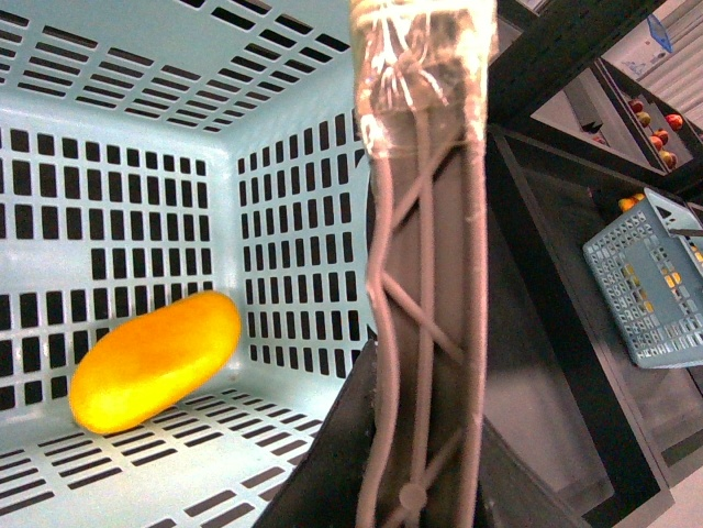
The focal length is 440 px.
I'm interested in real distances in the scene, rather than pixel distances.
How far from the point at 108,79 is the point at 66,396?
0.195 metres

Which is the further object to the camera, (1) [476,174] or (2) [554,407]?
(2) [554,407]

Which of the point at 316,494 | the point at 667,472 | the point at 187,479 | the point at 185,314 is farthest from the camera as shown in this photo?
the point at 667,472

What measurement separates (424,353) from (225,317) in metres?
0.264

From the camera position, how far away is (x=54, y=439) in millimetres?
263

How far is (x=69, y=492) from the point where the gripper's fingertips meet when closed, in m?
0.198

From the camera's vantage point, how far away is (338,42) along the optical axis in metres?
0.251

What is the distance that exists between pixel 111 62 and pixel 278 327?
196 millimetres

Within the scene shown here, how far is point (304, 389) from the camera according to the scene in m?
0.312

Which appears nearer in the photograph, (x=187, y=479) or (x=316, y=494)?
(x=316, y=494)

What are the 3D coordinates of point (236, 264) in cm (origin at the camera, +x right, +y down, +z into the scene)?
(-9.3, -0.4, 35.5)

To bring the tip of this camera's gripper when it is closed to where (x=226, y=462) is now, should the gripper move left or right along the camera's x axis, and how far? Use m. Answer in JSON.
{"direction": "left", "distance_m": 0.077}

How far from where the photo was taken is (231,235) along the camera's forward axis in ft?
1.172

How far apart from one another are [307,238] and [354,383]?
0.228 m

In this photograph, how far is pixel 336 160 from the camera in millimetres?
285

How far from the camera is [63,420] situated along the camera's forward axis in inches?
10.62

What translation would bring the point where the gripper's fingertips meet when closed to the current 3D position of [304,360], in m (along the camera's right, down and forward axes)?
(-0.043, 0.045, 0.209)

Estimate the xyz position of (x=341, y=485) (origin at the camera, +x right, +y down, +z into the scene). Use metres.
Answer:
(-0.001, 0.031, 0.063)

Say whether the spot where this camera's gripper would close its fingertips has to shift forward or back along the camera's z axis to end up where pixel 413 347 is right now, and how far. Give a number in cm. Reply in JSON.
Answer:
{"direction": "back", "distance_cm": 3.4}

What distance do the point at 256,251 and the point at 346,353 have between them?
0.113 metres

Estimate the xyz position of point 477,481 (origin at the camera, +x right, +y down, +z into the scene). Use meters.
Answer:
(0.019, 0.031, 0.065)

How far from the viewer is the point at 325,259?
29.3 cm

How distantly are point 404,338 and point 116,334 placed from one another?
247mm

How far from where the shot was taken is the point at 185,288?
0.325 m

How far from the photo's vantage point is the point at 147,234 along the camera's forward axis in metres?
0.312

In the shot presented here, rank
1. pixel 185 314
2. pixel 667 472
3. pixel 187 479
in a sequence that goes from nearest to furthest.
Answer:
pixel 187 479 → pixel 185 314 → pixel 667 472
